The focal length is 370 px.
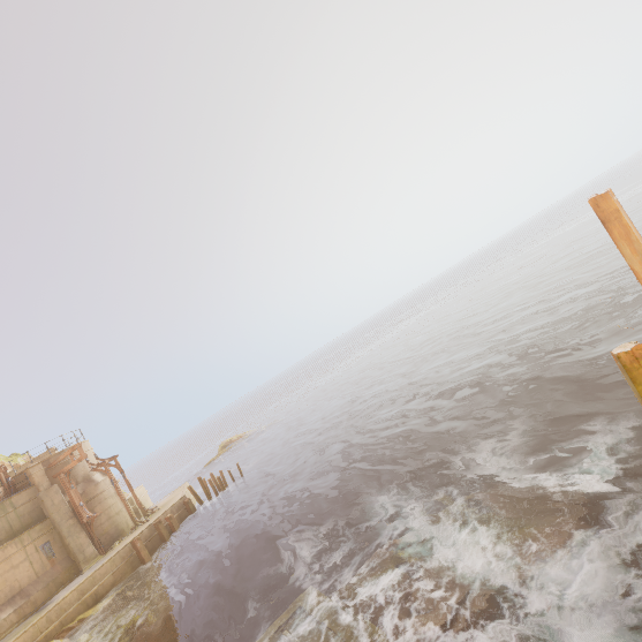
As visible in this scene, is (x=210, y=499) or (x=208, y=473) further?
(x=208, y=473)

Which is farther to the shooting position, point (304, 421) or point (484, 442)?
point (304, 421)

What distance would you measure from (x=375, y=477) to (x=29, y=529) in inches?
789

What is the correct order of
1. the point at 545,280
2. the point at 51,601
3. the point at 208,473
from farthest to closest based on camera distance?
1. the point at 208,473
2. the point at 545,280
3. the point at 51,601

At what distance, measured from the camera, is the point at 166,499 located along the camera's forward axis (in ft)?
96.4

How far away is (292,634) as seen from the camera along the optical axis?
30.2ft

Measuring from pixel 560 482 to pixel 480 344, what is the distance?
20396mm

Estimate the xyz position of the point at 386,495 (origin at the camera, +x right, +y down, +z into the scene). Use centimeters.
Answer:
(257, 686, 1483)

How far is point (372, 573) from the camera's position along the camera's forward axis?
9840 millimetres

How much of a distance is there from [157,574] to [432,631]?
68.8 feet

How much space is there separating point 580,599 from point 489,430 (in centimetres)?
863

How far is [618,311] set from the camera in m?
18.8

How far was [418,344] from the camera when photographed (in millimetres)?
47157

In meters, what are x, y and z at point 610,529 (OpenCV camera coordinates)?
(5.93, 4.28, 7.88)

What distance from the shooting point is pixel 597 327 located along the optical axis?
18369 millimetres

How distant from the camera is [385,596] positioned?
878 cm

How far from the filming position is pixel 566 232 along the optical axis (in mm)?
71811

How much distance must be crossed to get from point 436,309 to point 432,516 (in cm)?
7114

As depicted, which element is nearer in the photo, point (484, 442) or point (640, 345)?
point (640, 345)

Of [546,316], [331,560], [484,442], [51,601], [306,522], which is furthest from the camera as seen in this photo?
[546,316]

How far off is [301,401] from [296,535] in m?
47.5

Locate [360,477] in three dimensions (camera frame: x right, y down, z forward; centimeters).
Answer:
(185, 751, 1796)

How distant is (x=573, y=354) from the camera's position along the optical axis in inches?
673
